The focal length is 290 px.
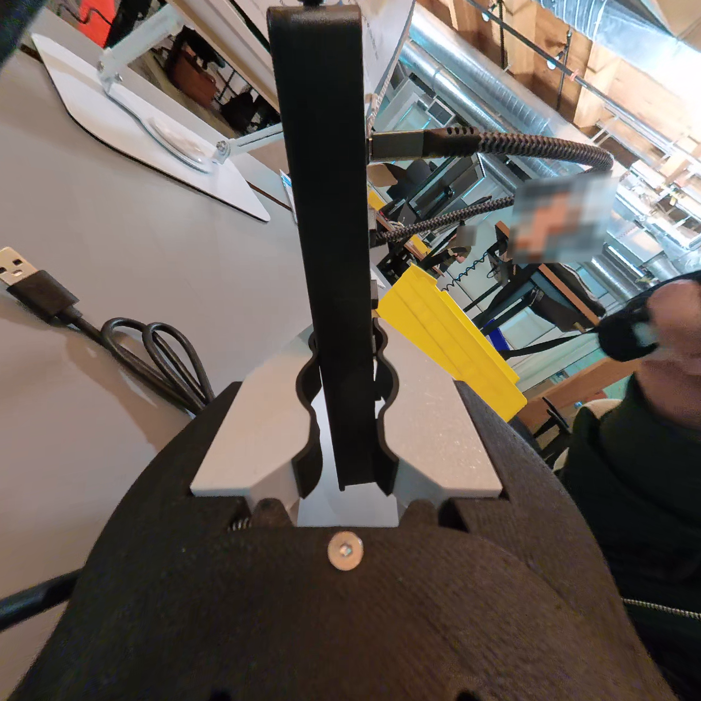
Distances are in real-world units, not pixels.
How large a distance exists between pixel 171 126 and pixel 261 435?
0.476 m

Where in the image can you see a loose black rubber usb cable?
[114, 333]

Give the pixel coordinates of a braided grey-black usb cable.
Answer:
(493, 148)

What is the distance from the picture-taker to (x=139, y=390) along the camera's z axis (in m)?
0.143

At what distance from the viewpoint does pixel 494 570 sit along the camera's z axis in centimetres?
4.8

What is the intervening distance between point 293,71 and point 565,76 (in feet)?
18.895

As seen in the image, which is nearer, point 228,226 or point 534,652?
point 534,652

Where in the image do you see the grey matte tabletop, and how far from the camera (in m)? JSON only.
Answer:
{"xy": [125, 265], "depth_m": 0.186}

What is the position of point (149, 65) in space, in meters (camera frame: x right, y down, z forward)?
(-2.038, -2.890, 2.987)

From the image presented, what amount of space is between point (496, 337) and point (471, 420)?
3002 millimetres

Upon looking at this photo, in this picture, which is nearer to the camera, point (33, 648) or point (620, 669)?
point (620, 669)

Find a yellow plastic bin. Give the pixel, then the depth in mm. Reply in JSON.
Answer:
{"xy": [444, 341], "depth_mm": 477}

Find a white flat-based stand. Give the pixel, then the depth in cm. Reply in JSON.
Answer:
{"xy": [152, 129], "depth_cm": 31.9}

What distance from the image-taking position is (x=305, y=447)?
2.84 inches

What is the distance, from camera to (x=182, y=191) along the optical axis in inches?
11.76

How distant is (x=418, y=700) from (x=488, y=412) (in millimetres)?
61

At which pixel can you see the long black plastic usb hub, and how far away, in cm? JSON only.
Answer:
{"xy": [326, 227], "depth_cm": 8.3}

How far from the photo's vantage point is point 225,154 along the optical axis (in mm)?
411

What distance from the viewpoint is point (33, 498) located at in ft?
0.317

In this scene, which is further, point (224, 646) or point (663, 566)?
point (663, 566)

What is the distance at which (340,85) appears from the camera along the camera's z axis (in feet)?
0.219

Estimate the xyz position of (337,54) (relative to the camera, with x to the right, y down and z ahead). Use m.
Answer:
(-0.003, -0.065, 0.064)

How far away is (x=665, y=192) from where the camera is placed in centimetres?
334.5
